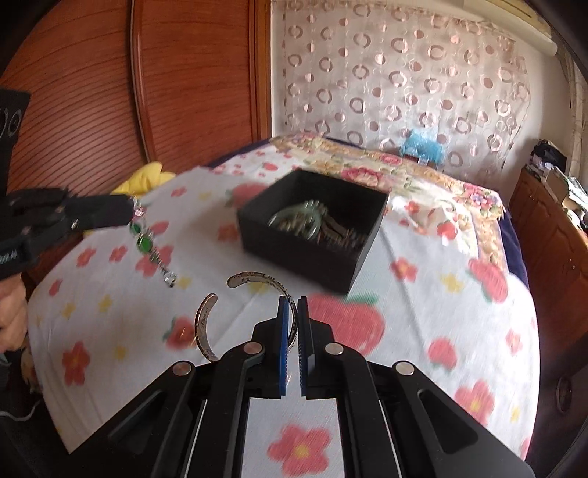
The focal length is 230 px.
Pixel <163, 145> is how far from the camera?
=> 76 cm
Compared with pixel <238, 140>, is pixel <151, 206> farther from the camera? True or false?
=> False
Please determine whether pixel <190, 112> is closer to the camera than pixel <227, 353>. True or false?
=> False
